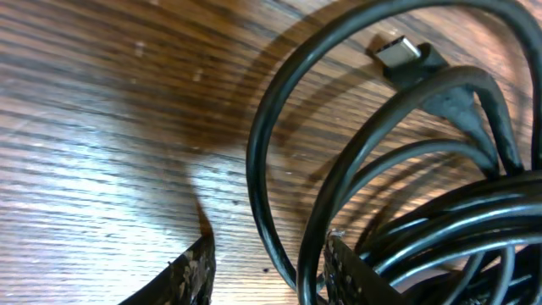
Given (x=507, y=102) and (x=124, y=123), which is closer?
(x=124, y=123)

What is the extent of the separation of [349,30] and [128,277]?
0.343 feet

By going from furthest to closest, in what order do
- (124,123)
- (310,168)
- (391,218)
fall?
(391,218) > (310,168) > (124,123)

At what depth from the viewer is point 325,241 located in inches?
3.52

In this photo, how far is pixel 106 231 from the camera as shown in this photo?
83 millimetres

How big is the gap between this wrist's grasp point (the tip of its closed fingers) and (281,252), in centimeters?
0.6

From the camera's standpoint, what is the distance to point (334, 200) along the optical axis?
0.076 m

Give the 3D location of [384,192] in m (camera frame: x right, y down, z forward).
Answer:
(0.042, 0.015, 0.102)

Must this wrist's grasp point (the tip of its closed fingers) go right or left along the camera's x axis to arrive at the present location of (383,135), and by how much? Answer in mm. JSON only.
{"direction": "right", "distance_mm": 30}

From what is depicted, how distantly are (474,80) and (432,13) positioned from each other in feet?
0.069

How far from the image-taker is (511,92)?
0.088 metres

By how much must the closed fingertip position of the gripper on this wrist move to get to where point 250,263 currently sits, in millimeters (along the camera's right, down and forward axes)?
(-7, 9, 12)

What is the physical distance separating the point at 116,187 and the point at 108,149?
1.2cm

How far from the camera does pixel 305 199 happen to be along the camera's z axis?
9.4cm

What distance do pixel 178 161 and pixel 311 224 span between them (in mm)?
42

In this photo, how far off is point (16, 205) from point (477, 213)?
0.444 ft

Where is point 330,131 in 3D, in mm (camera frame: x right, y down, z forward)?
(17, -6, 81)

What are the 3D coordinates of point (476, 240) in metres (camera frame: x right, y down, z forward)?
(0.070, 0.030, 0.093)

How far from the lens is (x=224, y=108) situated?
0.228 feet

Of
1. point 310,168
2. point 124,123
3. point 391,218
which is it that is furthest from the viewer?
point 391,218

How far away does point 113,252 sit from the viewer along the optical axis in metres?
0.088

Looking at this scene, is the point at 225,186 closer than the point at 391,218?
Yes

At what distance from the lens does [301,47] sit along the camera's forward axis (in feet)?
0.210

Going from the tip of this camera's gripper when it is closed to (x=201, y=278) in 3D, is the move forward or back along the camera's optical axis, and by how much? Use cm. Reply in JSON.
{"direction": "back", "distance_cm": 1.7}

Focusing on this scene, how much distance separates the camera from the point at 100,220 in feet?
0.263

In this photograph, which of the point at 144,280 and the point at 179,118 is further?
the point at 144,280
